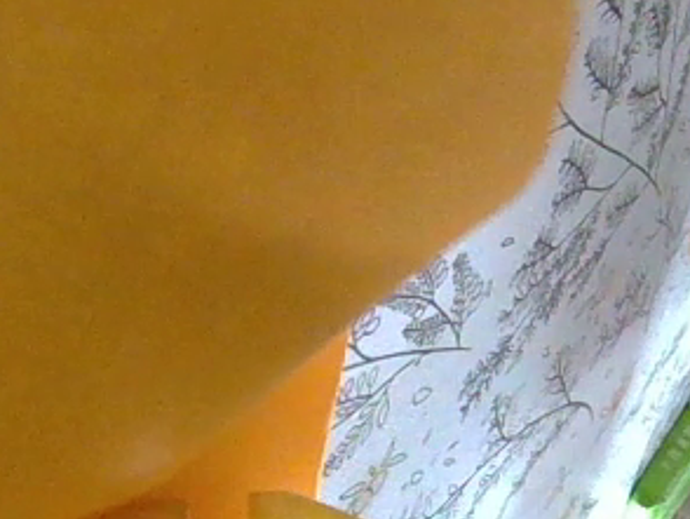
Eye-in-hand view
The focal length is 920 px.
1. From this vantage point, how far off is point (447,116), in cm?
10.5
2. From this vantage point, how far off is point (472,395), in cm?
17.0
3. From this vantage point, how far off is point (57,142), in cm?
6.1
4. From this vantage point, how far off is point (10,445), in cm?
7.0
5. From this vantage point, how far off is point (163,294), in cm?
7.7
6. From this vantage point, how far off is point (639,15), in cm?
15.5
